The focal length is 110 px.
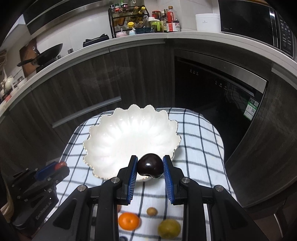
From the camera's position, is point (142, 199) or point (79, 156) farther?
point (79, 156)

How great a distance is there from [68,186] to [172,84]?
882 millimetres

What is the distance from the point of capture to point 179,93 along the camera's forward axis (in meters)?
0.795

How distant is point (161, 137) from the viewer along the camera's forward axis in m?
0.363

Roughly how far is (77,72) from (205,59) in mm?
700

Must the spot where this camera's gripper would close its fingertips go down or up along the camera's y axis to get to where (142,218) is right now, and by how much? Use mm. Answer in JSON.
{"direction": "down", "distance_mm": 175}

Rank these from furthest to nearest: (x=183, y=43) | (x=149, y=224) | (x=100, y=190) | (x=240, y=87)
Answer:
(x=183, y=43), (x=240, y=87), (x=149, y=224), (x=100, y=190)

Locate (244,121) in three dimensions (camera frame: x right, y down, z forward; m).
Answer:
(0.389, -0.026, 0.353)

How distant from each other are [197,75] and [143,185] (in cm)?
58.0

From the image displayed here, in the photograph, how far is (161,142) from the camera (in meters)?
0.352

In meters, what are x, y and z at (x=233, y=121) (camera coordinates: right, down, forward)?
(0.379, -0.026, 0.420)

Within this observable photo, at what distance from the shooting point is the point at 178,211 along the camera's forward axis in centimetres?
20.8

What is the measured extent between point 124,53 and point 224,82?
1.852ft

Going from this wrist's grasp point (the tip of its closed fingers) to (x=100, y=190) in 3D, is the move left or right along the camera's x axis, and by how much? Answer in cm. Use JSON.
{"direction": "left", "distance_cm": 3.5}

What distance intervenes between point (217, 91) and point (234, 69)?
0.507ft

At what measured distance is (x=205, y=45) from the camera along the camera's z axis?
382mm

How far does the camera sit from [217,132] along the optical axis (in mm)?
367

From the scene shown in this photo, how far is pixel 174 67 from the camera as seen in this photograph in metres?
0.698

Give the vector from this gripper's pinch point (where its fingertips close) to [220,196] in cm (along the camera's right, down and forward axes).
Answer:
(4.3, 0.7, -7.7)

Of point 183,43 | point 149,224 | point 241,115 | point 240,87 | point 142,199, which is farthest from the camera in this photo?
point 183,43

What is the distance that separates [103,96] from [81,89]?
161mm

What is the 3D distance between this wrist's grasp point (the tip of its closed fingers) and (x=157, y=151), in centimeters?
20.9

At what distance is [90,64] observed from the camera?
52.6cm

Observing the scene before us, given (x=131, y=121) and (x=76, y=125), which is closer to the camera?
(x=131, y=121)

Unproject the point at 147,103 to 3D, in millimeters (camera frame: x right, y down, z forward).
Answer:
(-25, -186, 867)

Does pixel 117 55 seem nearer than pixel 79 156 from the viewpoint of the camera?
No

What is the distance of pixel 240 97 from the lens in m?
0.339
